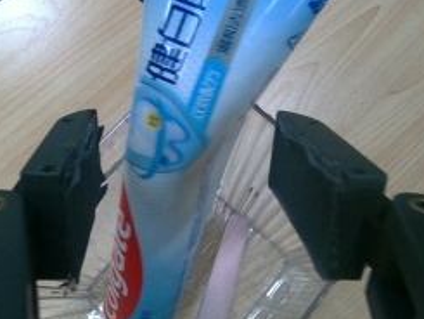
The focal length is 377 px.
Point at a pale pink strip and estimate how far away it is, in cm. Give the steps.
Location: (220, 285)
Edges: (207, 282), (234, 289)
Apparent span = sqrt((234 - 207)^2 + (289 - 282)^2) = 28 px
True span: about 1.2 cm
Depth = focal length * true span / apparent span = 377 * 1.2 / 28 = 16.2 cm
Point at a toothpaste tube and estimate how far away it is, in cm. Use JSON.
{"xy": [186, 153], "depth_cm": 11.1}
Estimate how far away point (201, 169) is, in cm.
11.8
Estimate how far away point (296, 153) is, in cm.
9.6
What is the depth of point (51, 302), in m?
0.217
